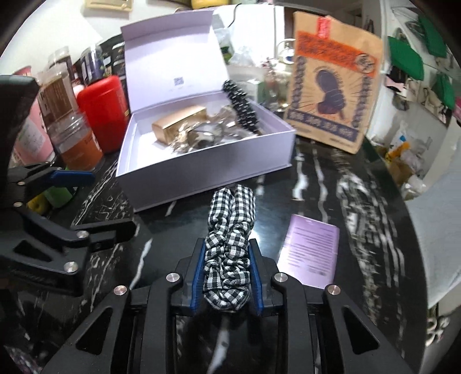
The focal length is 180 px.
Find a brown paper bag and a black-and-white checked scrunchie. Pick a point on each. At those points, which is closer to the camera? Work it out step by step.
Brown paper bag: at (333, 86), depth: about 20.8 cm
Black-and-white checked scrunchie: at (231, 218), depth: about 12.3 cm
Depths: 12.3 < 20.8
Answer: black-and-white checked scrunchie
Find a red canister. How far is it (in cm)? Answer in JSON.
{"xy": [101, 100], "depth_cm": 22.9}
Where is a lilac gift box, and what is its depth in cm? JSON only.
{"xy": [175, 65], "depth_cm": 29.8}
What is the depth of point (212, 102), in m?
0.347
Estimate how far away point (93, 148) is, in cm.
24.8
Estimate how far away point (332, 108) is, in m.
0.234
